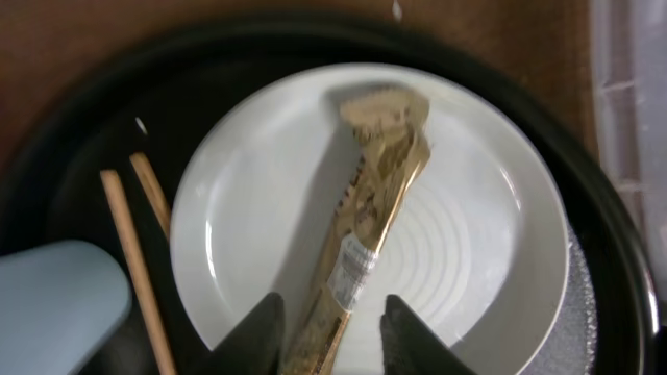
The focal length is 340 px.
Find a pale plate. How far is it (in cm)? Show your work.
Position in the image: (473, 261)
Edges: (173, 219), (564, 219)
Size in the image = 564 - 173 = 391 px
Physical size: about 19.0 cm
Depth = focal length * physical size / size in the image = 340 * 19.0 / 391 = 16.5 cm
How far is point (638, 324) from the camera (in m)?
0.161
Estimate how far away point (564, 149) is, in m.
0.143
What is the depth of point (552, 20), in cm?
15.1
